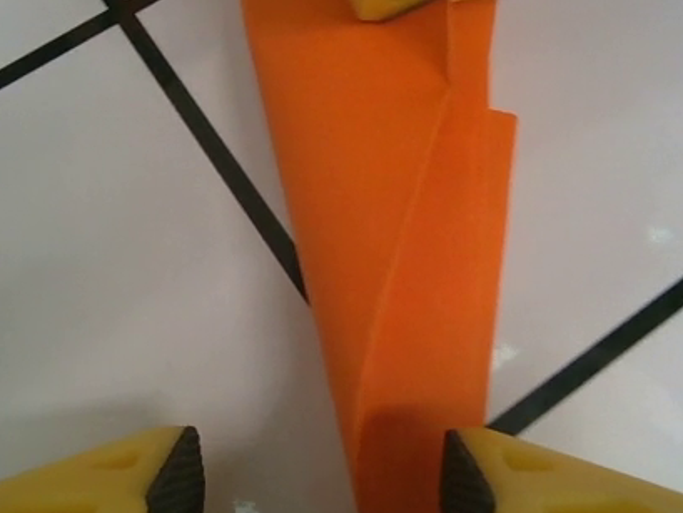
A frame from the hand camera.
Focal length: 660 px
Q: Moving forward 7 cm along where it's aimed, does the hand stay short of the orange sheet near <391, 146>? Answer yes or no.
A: No.
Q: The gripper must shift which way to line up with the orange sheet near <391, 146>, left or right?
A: Right.
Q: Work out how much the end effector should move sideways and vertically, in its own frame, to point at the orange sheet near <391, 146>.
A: Right 1.1 cm and up 3.5 cm.
